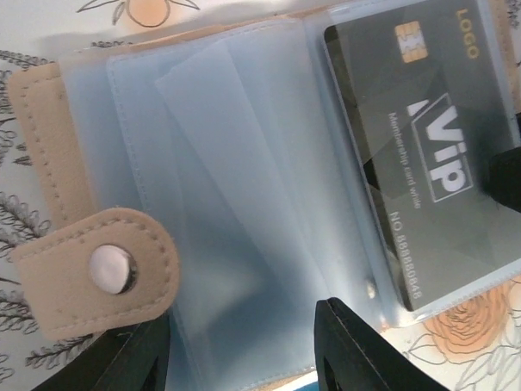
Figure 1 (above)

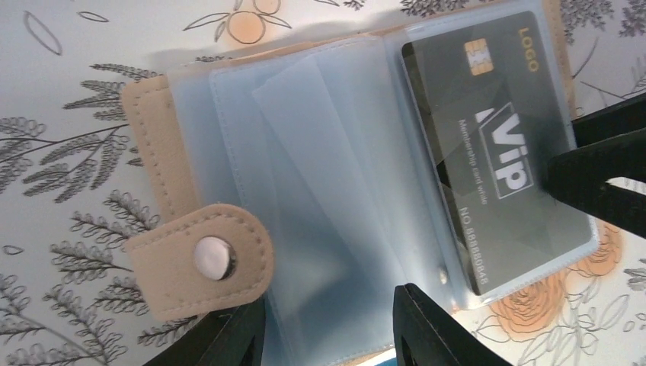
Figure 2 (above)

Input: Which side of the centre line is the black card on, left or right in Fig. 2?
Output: right
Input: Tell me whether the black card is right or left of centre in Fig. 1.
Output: right
